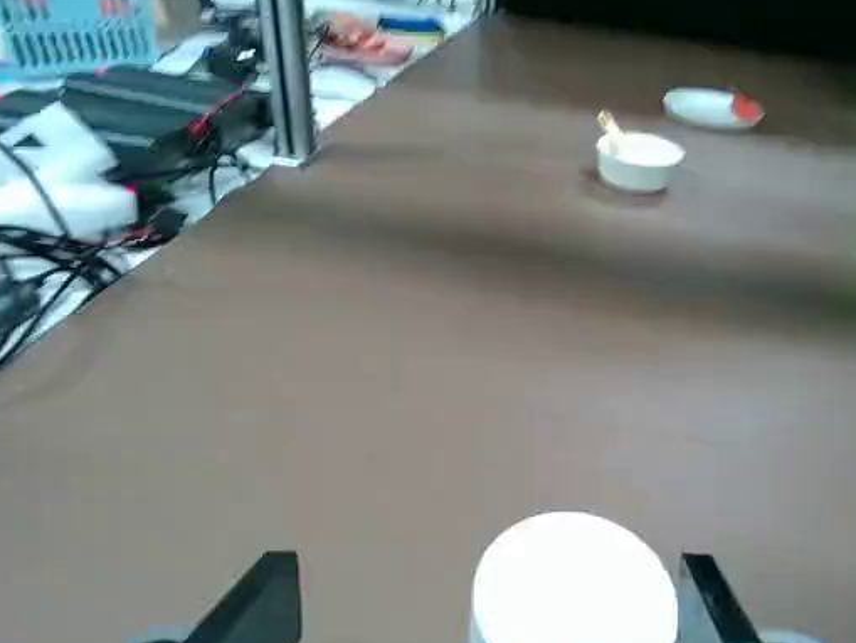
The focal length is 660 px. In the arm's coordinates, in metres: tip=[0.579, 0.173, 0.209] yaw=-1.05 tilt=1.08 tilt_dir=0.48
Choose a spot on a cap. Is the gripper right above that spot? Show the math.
Cap: at (574, 611)
Spot straight below the gripper: (489, 630)
Gap right in the image ≈ 0.022 m
Gap up in the image ≈ 0.007 m
Image right, in the arm's axes = (cos(yaw), sin(yaw)) = (cos(-1.05), sin(-1.05)) = (0.498, -0.867)
Image up, in the arm's axes = (-sin(yaw), cos(yaw)) = (0.867, 0.498)
Move = gap right × image right + gap up × image up = 0.022 × (0.498, -0.867) + 0.007 × (0.867, 0.498) = (0.017, -0.016) m
New position = tip + move = (0.579, 0.173) + (0.017, -0.016) = (0.596, 0.157) m
Length of the move = √(0.017² + (-0.016)²) = 0.023 m
Lined up (within 0.02 m)? 0.023 ≥ 0.02, so no
